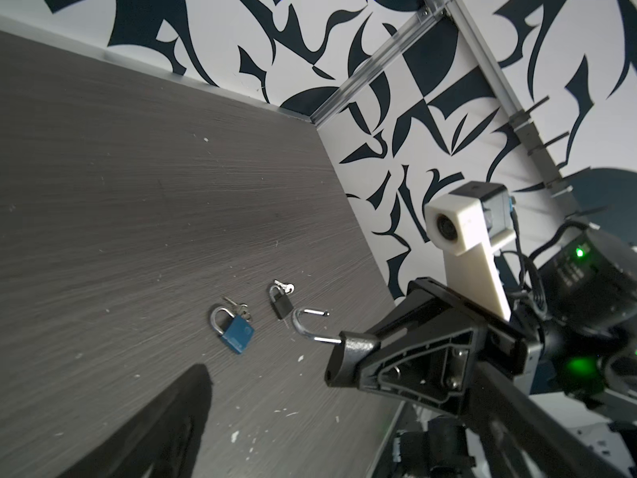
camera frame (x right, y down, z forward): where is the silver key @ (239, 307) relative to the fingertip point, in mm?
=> [-144, 57, 298]
